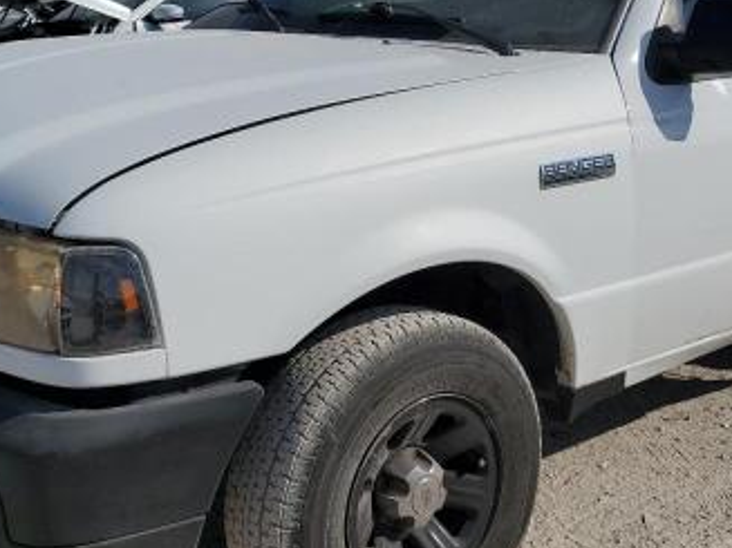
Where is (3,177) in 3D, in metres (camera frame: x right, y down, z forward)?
(-0.70, -0.18, 2.35)

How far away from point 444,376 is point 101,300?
0.81 meters

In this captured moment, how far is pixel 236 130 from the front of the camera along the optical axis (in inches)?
95.7

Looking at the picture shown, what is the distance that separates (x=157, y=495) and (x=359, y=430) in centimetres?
45

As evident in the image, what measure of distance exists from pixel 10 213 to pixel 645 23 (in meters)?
1.71

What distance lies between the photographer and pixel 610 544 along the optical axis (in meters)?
3.38

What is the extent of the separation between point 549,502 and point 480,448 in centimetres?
93

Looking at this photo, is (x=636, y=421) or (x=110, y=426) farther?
(x=636, y=421)

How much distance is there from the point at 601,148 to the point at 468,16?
633 mm

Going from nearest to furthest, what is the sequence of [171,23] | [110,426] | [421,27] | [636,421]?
[110,426], [421,27], [636,421], [171,23]

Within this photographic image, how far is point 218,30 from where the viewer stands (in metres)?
3.82

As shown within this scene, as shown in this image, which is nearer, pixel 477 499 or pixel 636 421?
pixel 477 499

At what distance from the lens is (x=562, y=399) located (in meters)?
3.13

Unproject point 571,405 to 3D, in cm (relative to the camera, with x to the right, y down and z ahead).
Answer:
(54, 35, 313)

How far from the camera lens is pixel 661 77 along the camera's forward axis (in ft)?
10.2

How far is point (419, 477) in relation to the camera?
270cm

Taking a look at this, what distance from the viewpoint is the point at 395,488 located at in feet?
8.81

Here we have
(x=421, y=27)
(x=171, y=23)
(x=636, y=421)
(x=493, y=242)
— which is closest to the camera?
(x=493, y=242)

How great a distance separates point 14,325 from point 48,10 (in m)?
9.40

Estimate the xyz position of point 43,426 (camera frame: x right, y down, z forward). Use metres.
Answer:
(-0.58, 0.28, 2.20)

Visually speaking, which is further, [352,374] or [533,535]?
[533,535]

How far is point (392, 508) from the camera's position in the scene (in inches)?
106

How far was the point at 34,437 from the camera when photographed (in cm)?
219
